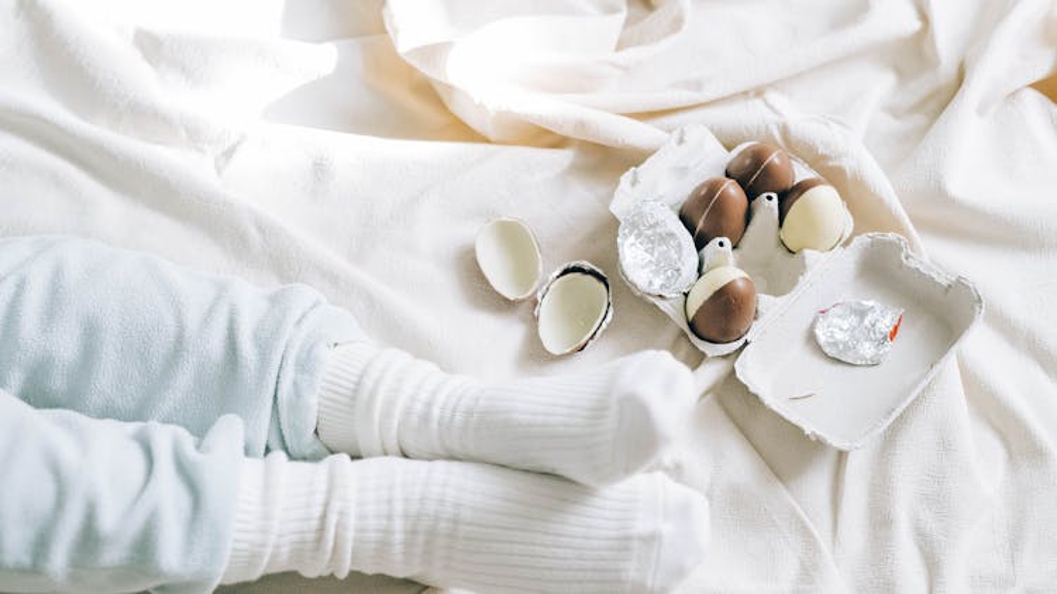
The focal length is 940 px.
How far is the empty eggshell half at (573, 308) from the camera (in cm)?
75.0
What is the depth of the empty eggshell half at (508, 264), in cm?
77.0
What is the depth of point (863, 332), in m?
0.743
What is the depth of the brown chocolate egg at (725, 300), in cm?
70.2
